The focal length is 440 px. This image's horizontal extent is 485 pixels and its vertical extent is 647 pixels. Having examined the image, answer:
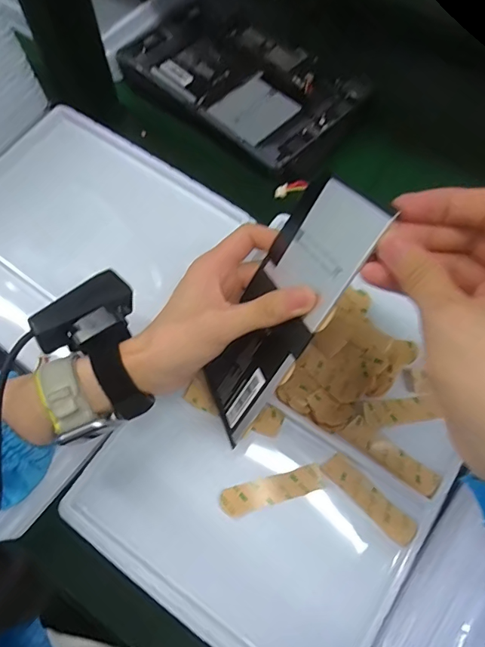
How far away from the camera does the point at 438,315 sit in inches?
7.69

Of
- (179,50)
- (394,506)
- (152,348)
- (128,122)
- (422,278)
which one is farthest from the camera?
(179,50)

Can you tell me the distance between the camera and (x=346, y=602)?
1.086 ft

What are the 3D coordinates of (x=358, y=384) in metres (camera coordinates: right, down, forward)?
(0.094, 0.050, 0.357)

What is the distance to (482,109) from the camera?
2.414 feet

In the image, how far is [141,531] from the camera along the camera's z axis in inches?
13.66

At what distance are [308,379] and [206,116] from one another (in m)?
0.306

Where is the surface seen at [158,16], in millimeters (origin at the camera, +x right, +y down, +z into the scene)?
(-100, -363, 534)

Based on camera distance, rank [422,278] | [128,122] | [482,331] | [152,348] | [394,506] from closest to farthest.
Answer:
[482,331]
[422,278]
[152,348]
[394,506]
[128,122]

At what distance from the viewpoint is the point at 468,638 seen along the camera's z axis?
215mm

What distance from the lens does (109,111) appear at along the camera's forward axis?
1.540 ft

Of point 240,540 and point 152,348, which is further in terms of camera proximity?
point 240,540

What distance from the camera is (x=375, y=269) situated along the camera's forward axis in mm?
235

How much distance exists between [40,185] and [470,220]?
423 millimetres

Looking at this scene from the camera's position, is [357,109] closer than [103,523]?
No

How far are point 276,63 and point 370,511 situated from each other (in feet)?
1.567

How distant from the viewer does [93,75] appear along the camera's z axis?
17.43 inches

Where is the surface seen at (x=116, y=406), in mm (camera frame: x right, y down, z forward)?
(-85, 56, 291)

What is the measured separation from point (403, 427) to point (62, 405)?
25.6cm

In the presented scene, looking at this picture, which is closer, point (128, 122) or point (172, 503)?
point (172, 503)

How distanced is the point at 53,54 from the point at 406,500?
49.1cm

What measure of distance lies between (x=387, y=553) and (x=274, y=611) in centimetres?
10.0

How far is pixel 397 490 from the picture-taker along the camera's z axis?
331 mm
